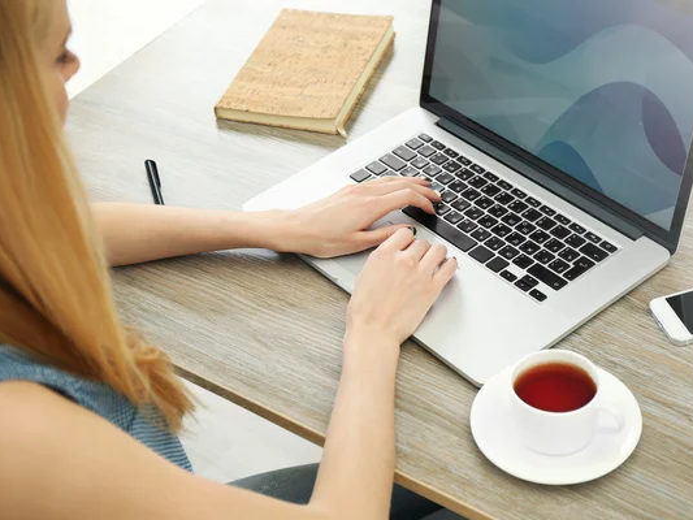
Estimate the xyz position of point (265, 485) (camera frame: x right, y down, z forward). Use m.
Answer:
(-0.10, 0.28, 1.13)

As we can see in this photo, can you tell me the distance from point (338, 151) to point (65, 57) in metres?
0.46

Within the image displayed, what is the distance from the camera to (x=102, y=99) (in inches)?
53.1

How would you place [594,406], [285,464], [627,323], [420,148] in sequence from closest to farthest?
[594,406], [627,323], [420,148], [285,464]

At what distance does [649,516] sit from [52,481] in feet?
1.66

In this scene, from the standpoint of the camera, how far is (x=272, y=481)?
1137 mm

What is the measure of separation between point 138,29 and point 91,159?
200 centimetres

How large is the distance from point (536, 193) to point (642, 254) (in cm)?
16

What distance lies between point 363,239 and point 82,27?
238 centimetres

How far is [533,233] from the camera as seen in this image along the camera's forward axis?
1.06 metres

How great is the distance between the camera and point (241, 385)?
36.8 inches

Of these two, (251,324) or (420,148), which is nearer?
(251,324)

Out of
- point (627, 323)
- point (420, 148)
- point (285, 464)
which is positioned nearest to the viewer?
point (627, 323)

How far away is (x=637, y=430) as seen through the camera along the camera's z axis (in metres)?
0.85

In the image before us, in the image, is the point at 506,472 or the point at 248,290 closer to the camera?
the point at 506,472

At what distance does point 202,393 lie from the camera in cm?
196

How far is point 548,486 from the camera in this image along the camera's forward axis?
32.3 inches

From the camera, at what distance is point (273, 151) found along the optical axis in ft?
4.08

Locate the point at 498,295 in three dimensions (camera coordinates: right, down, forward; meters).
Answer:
(0.17, 0.04, 0.99)

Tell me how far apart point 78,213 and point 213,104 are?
0.61m

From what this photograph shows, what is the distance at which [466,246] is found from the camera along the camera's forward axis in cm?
106

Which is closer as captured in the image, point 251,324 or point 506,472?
point 506,472

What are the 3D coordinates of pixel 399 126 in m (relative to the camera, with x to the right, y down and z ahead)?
(0.07, -0.18, 1.24)
